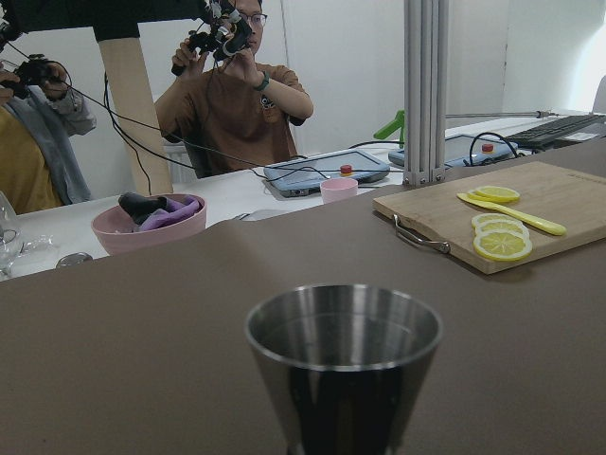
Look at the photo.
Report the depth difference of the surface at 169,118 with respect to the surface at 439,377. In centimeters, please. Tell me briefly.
Just about 118.3 centimeters.
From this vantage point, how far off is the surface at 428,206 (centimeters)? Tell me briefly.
The surface at 428,206 sits about 61.4 centimeters away.
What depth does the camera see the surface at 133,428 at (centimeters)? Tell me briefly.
It's roughly 31.7 centimeters from the lens.
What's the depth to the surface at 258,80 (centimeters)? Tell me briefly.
The surface at 258,80 sits about 143.1 centimeters away.
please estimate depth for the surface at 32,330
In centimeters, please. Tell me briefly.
I'd say 44.8 centimeters.
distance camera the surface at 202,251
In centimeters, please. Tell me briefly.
I'd estimate 58.6 centimeters.
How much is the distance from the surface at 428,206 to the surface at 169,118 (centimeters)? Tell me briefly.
Close to 116.3 centimeters.
